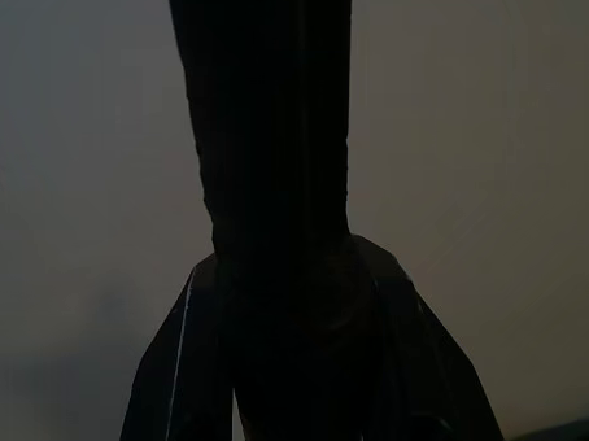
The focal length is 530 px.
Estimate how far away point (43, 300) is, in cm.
33.7
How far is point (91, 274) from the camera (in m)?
0.331
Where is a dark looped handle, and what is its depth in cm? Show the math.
Pixel: (261, 199)
Edge pixels: (183, 64), (348, 64)
Apparent size = 348 - 183 = 165 px
Actual size: about 1.9 cm
Distance = focal length * actual size / apparent size = 530 * 1.9 / 165 = 6.1 cm
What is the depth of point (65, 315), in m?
0.347
